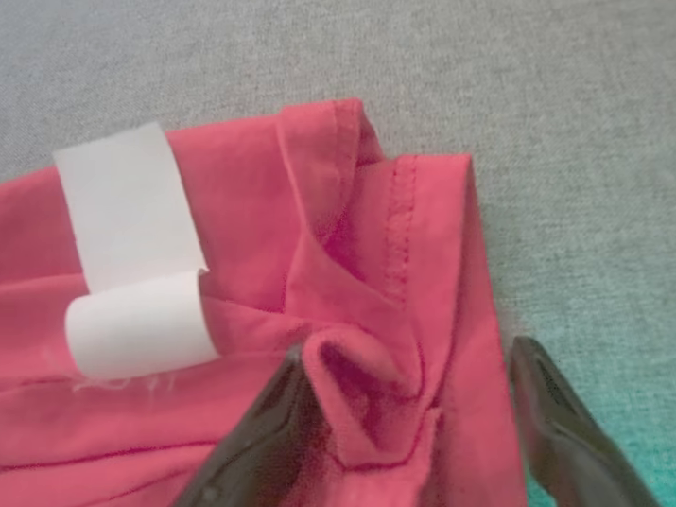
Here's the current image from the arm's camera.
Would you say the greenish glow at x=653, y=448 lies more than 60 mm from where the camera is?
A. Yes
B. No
A. Yes
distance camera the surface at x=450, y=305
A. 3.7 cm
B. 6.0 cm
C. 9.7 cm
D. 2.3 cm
C. 9.7 cm
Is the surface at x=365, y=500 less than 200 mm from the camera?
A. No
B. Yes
B. Yes
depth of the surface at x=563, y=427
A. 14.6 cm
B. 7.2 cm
B. 7.2 cm
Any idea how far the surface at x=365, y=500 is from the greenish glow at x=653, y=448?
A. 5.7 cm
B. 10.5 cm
A. 5.7 cm
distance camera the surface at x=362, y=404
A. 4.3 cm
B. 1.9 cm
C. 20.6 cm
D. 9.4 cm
D. 9.4 cm
